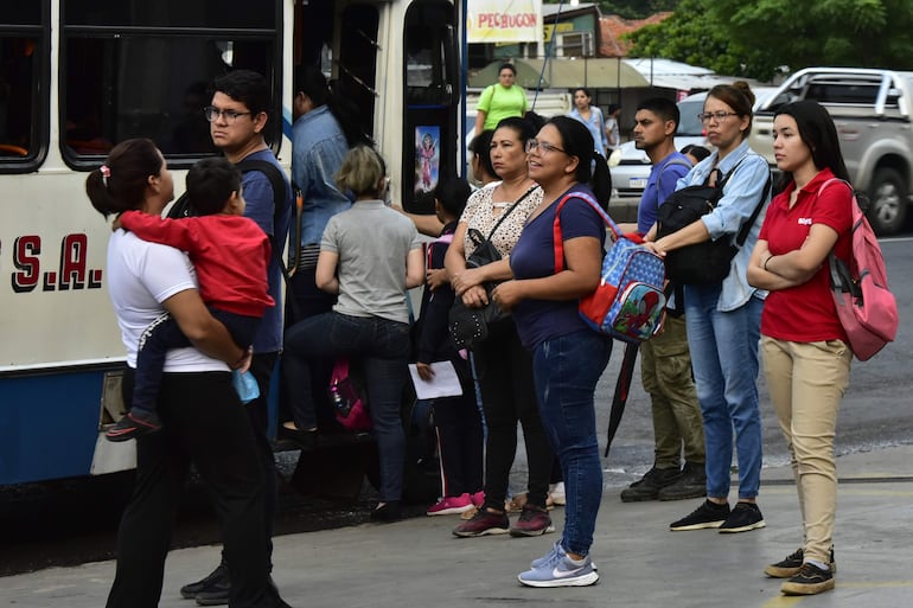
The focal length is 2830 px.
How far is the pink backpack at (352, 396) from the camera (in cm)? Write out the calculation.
Opposite edges: (340, 359), (358, 432)
True size ≈ 36.1 cm
Size in pixels = √((358 - 340)² + (432 - 359)²) = 75 px
Distance = focal length × true size / size in pixels = 2830 × 36.1 / 75 = 1362.2 cm
